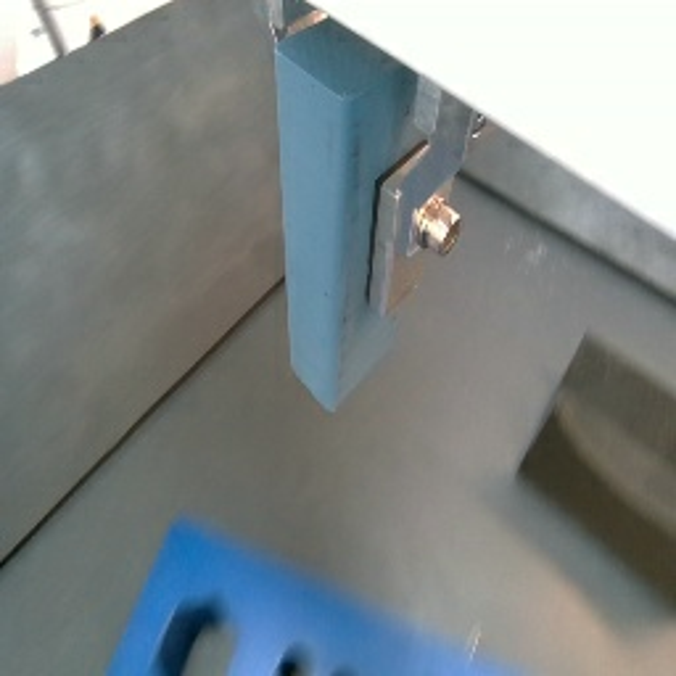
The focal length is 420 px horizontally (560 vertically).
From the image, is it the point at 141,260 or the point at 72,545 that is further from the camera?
the point at 141,260

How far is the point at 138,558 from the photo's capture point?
297mm

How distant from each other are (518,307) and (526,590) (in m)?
0.203

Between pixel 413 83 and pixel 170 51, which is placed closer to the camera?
pixel 413 83

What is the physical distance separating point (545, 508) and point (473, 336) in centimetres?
12.9

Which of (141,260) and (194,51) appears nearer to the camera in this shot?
(141,260)

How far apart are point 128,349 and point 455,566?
0.283m

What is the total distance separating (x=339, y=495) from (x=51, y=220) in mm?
268

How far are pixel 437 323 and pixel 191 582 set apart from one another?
26.9 cm

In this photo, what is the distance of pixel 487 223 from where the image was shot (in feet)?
1.530

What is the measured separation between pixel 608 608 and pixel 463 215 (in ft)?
1.035

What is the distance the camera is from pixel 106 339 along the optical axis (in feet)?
1.081

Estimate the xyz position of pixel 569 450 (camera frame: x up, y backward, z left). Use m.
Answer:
(-0.054, -0.271, -0.158)

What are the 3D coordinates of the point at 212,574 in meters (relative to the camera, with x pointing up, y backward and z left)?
(-0.103, -0.243, 0.069)

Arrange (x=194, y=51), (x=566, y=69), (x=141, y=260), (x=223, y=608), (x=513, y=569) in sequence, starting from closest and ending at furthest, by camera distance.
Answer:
(x=566, y=69), (x=223, y=608), (x=513, y=569), (x=141, y=260), (x=194, y=51)

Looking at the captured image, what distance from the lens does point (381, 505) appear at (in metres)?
0.313

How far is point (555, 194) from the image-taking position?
0.447 meters

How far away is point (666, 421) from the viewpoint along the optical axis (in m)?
0.316

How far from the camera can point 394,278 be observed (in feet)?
0.444

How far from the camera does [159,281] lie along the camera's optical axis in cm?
35.2

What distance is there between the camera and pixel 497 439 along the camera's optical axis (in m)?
0.338

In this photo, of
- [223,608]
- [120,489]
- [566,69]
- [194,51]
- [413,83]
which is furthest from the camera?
[194,51]

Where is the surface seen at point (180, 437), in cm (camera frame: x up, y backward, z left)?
(-6.0, -34.3, 12.4)
